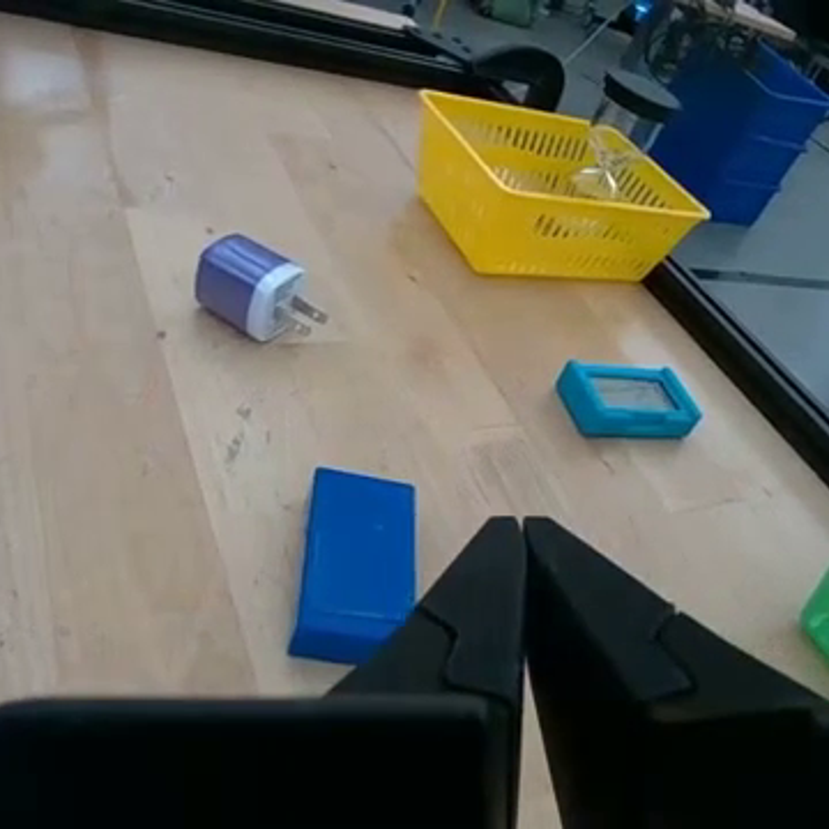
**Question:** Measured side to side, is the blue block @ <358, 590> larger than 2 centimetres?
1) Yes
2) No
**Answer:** 1

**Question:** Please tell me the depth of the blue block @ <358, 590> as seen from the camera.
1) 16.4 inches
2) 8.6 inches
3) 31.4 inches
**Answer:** 2

